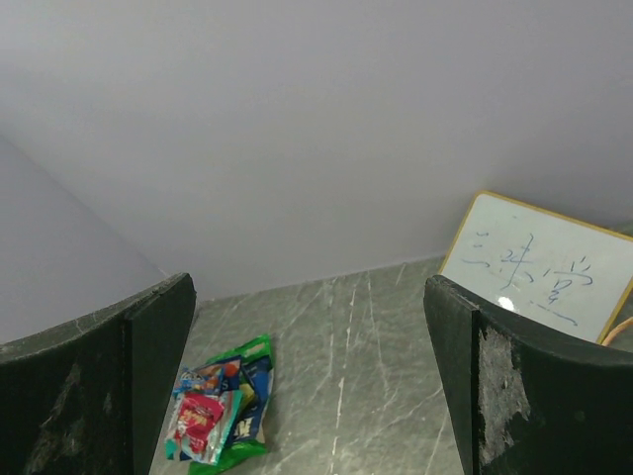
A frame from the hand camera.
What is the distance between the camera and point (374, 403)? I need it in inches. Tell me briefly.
The estimated depth of point (374, 403) from the camera is 28.0 inches.
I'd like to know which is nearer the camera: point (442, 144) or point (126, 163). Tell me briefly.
Out of point (442, 144) and point (126, 163), closest to the camera is point (442, 144).
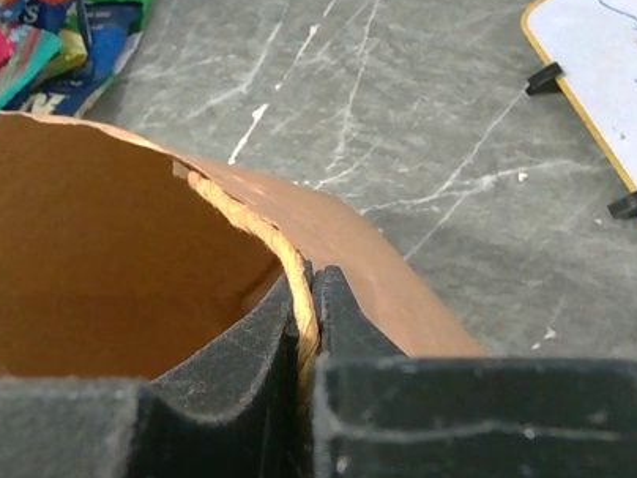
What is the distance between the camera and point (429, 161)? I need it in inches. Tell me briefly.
The estimated depth of point (429, 161) from the camera is 22.6 inches.
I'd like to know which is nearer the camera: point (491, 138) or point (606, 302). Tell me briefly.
Out of point (491, 138) and point (606, 302), closest to the camera is point (606, 302).
